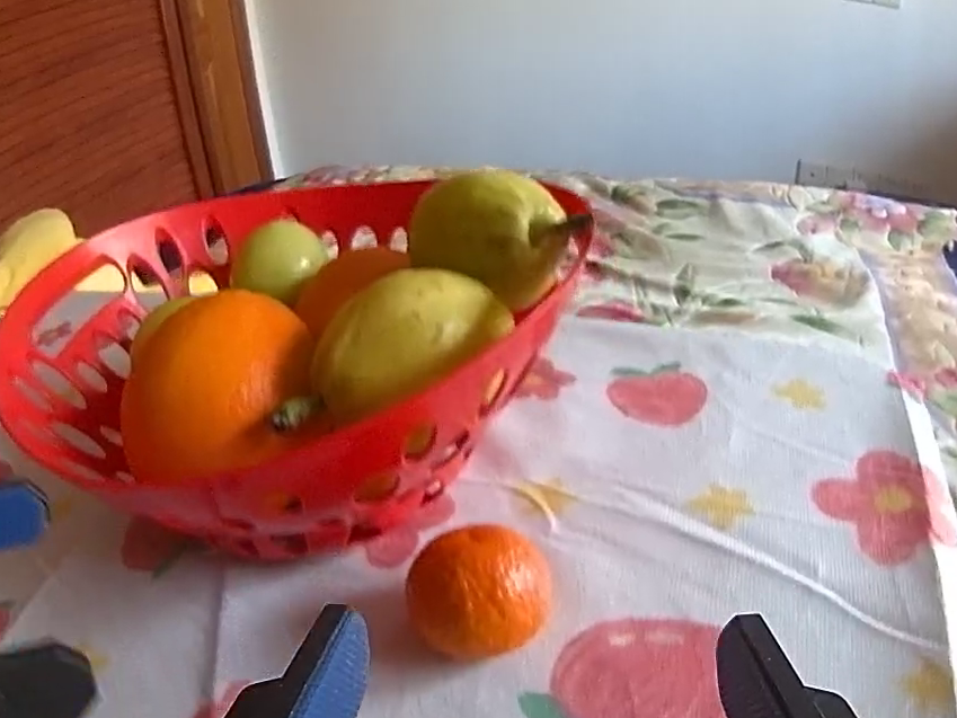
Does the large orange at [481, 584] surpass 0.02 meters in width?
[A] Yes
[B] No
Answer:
[A]
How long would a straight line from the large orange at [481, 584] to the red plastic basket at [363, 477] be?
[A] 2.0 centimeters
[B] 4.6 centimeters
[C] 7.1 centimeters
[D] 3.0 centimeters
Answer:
[B]
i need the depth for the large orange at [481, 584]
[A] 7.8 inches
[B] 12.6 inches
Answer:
[A]
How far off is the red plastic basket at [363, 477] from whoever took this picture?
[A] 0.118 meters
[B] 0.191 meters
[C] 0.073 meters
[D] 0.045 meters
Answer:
[B]
